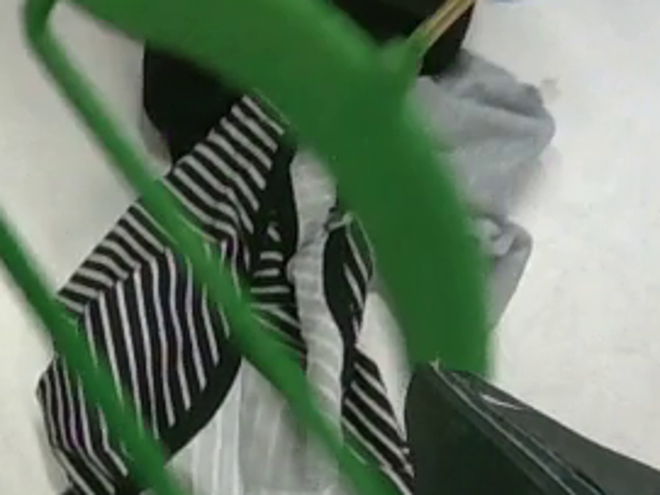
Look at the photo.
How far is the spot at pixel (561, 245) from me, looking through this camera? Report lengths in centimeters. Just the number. 61.4
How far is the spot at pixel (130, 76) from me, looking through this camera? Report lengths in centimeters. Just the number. 61.1
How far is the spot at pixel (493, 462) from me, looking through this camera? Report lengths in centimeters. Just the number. 11.4
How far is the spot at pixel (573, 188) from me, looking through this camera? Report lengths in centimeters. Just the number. 63.5
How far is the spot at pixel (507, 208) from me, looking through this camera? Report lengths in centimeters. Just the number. 58.8
